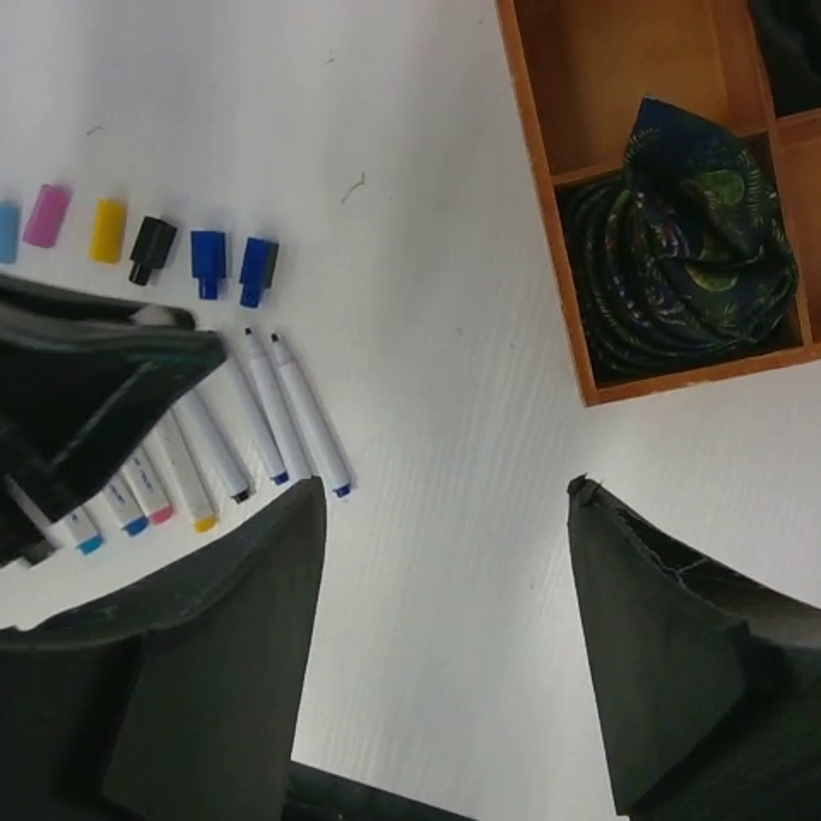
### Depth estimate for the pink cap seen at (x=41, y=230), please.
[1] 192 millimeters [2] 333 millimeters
2

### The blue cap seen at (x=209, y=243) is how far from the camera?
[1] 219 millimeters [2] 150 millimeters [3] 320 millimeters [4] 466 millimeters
3

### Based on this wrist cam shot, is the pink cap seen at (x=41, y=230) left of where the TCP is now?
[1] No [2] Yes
2

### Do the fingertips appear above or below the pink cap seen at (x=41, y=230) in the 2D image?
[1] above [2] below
2

